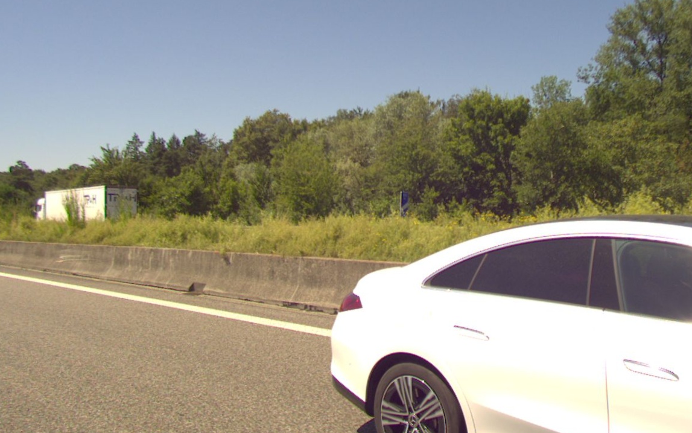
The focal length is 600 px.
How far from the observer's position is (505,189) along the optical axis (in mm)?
40738

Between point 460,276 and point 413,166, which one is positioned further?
point 413,166

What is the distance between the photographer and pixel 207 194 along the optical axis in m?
65.5

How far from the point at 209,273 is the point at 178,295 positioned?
3.02 feet

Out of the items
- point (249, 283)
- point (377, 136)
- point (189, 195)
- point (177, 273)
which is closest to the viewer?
point (249, 283)

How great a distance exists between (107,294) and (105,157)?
64.2 m

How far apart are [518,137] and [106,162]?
5056 cm

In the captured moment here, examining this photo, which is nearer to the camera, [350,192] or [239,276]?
[239,276]

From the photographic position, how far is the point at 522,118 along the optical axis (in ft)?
128

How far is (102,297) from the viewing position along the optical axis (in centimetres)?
1216

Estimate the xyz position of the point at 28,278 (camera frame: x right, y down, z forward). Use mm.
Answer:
(-8129, 1567, 16657)

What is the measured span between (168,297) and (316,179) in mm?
34104

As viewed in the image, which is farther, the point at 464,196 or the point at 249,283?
the point at 464,196

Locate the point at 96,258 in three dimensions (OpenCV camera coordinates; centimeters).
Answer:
(-657, 107, 1690)

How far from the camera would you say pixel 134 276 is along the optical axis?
14.8m

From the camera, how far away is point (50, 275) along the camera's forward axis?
57.8 feet

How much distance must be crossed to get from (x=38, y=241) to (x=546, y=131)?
24259 millimetres

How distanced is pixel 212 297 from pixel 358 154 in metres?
43.7

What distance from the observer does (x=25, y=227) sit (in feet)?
77.4

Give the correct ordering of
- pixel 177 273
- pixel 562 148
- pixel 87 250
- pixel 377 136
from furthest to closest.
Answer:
pixel 377 136 → pixel 562 148 → pixel 87 250 → pixel 177 273

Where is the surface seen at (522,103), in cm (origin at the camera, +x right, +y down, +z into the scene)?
(1157, -718, 3840)

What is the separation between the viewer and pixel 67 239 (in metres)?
19.3

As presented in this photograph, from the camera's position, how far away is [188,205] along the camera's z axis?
59.2 m
